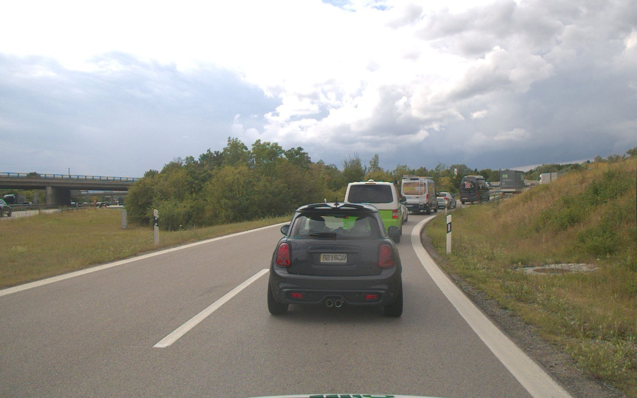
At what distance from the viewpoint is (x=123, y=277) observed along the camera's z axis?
1002 centimetres

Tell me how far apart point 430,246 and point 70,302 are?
11.4m

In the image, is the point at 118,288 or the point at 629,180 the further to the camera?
the point at 629,180

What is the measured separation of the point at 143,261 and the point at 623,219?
12.2 metres

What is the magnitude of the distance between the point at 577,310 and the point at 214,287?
5554mm

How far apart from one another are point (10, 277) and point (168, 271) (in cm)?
289

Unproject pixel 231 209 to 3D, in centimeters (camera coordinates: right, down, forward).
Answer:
(-690, 97, 3989)

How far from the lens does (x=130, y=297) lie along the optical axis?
805cm

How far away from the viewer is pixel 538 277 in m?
9.57

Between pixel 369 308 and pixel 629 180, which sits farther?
pixel 629 180

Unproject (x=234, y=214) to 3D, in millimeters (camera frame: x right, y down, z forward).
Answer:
(-6733, 1368, 40277)

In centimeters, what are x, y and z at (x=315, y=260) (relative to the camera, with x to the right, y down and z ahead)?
(-10, 71, 621)

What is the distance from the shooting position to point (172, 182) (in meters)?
50.1

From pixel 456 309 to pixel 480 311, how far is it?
15.1 inches

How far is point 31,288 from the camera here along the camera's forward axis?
29.1 feet

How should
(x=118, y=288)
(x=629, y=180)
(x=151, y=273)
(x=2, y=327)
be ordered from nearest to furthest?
(x=2, y=327) < (x=118, y=288) < (x=151, y=273) < (x=629, y=180)

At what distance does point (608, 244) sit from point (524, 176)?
6800cm

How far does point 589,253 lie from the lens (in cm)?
1258

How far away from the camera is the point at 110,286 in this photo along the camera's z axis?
9.02 meters

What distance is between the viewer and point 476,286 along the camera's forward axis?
940 cm

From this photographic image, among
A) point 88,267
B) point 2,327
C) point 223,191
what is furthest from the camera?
point 223,191

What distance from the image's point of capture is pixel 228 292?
8579 millimetres

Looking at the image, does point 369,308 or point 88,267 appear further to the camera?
point 88,267
